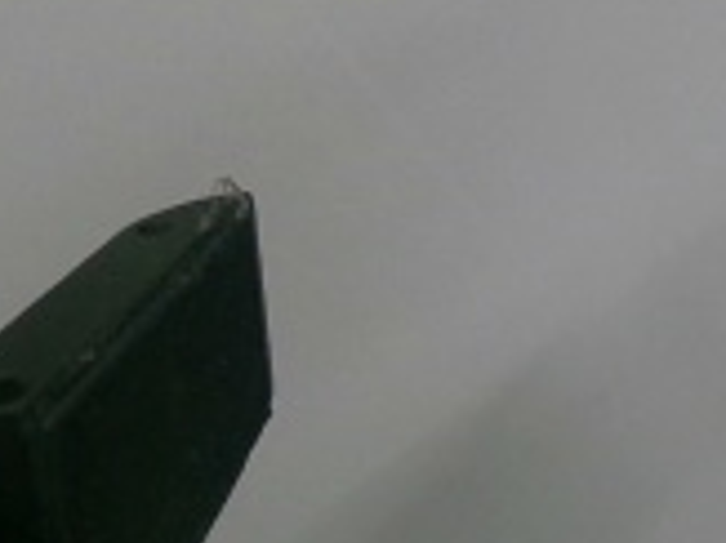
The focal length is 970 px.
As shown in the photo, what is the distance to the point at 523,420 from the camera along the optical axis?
145mm

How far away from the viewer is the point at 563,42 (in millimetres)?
182

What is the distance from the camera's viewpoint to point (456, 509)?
0.140 meters

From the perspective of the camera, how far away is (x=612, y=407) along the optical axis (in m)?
0.144

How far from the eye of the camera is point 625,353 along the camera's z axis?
14.8 centimetres

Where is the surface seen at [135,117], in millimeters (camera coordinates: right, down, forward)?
(-39, -28, 183)

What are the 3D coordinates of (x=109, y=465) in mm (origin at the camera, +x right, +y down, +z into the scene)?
(-17, 13, 75)

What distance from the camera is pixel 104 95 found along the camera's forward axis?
18.6 centimetres

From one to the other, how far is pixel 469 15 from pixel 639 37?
0.034m

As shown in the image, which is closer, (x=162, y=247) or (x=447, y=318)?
(x=162, y=247)

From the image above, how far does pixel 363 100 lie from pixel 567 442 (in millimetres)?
74

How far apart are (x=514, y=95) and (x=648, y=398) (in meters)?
0.063

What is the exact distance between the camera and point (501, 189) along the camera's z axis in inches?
6.55

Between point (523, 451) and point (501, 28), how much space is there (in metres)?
0.085

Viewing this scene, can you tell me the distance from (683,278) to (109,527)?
0.106 meters

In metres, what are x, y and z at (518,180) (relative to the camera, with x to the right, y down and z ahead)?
(0.027, -0.016, 0.167)

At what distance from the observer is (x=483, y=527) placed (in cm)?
13.8

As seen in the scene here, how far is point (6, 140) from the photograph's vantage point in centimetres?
18.3

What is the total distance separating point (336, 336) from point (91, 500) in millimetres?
85
